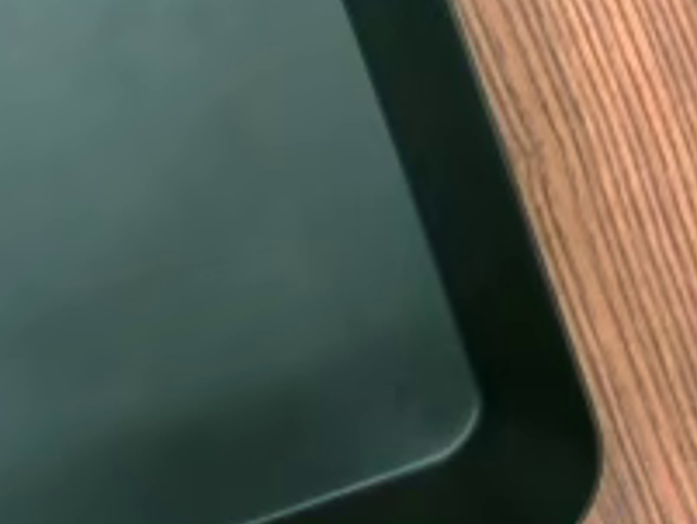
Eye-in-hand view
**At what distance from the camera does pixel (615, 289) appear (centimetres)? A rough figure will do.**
28 centimetres.

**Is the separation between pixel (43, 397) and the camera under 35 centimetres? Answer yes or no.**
Yes

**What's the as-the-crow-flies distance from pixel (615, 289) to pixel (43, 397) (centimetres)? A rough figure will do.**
They're about 13 centimetres apart.

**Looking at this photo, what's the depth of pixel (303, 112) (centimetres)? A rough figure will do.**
That's 26 centimetres.

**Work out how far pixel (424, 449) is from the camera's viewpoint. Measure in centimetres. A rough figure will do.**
Its depth is about 27 centimetres.

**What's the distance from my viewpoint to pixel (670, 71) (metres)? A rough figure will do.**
0.27 metres from the camera.

